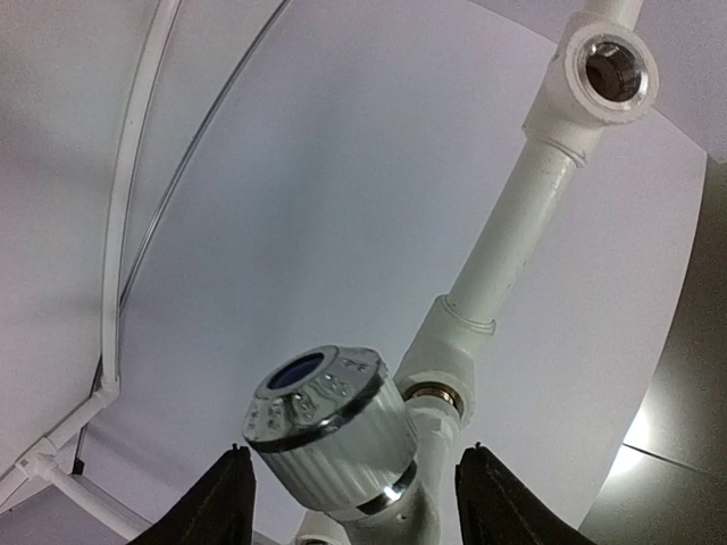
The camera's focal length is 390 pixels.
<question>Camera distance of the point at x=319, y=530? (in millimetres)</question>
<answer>approx. 220 millimetres</answer>
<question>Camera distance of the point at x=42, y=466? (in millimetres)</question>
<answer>approx. 385 millimetres</answer>
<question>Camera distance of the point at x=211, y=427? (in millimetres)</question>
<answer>approx. 585 millimetres</answer>
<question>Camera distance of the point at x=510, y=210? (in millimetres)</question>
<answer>approx. 156 millimetres</answer>
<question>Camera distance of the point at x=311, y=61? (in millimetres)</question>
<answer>approx. 621 millimetres</answer>
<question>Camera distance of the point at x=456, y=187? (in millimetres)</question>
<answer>approx. 610 millimetres</answer>
